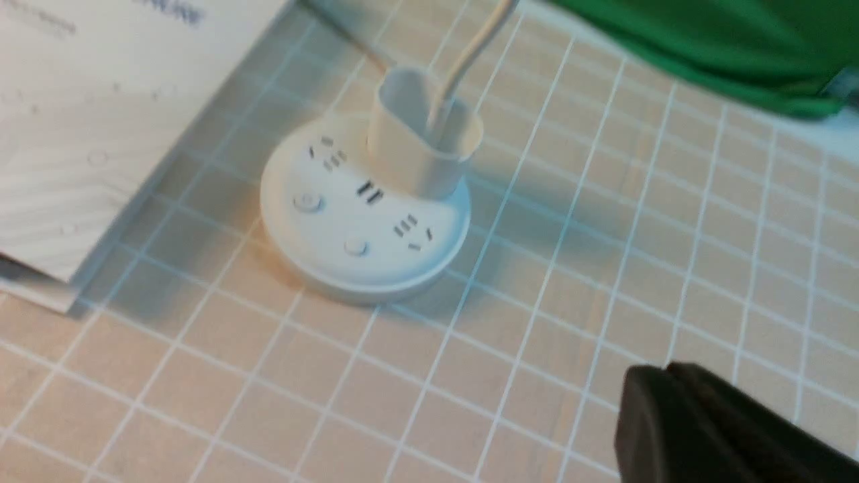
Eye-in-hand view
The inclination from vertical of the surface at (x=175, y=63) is 88 deg.
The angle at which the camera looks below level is 62 deg.
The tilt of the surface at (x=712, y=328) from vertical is 90 deg.
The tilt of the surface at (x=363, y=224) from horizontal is 1 deg.
